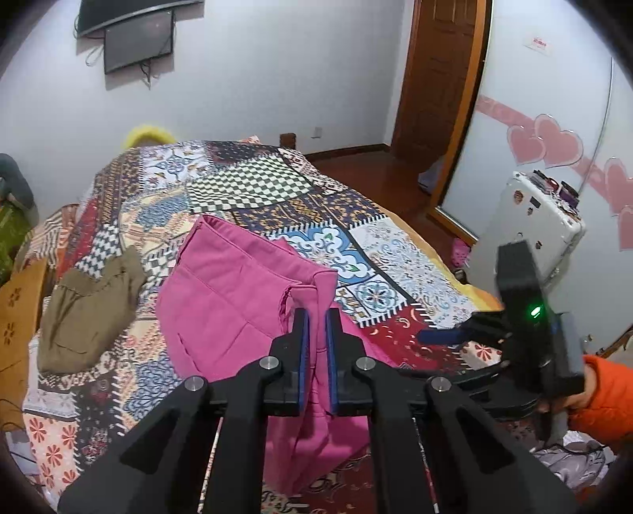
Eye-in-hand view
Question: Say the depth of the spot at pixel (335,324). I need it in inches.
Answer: approx. 4.2 inches

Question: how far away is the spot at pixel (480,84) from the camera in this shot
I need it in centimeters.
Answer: approx. 78.5 centimeters

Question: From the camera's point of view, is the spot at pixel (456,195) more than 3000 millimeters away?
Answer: no

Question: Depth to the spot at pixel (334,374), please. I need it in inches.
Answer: approx. 3.0 inches

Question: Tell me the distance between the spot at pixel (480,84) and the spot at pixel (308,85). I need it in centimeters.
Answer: approx. 114.8 centimeters

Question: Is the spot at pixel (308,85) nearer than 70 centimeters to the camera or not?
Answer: no

